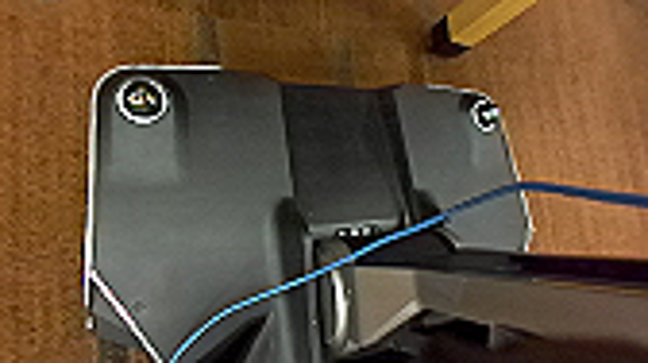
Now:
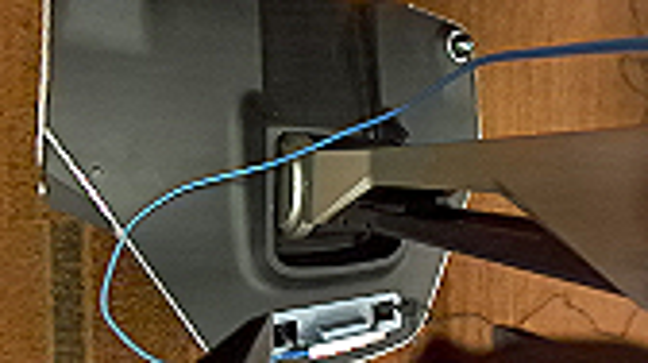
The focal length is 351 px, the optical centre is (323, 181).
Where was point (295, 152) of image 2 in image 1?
[332, 264]
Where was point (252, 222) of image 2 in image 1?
[296, 337]
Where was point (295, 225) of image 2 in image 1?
[341, 344]
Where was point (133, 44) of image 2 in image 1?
[169, 173]
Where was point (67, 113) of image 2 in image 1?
[112, 253]
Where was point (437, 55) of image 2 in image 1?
[464, 128]
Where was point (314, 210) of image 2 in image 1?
[361, 331]
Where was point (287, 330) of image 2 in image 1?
out of view
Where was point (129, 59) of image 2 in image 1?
[166, 189]
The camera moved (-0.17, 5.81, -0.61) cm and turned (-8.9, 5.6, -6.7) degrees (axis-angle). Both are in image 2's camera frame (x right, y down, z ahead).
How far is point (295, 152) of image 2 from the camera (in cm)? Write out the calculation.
Same point in image 1: (332, 264)
Lens distortion: small
Without the rotation = (332, 264) rotated by (8.9, -5.6, 6.7) degrees = (291, 207)
Disparity in y = 207 − 152 = 55 px
Pixels from centre = 207 − 181 = 26 px
Depth = (focal length × move down − pixels from centre × move ahead) / disparity = (351 × 5.81 − 26 × (-0.61)) / 55 = (2039.31 − (-15.86)) / 55 = 2055.17 / 55 = 37.4 cm
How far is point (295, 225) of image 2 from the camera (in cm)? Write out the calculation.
Same point in image 1: (341, 344)
Lens distortion: small
Without the rotation = (341, 344) rotated by (8.9, -5.6, 6.7) degrees = (292, 281)
Disparity in y = 281 − 225 = 56 px
Pixels from centre = 281 − 181 = 100 px
Depth = (focal length × move down − pixels from centre × move ahead) / disparity = (351 × 5.81 − 100 × (-0.61)) / 56 = (2039.31 − (-61)) / 56 = 2100.31 / 56 = 37.5 cm
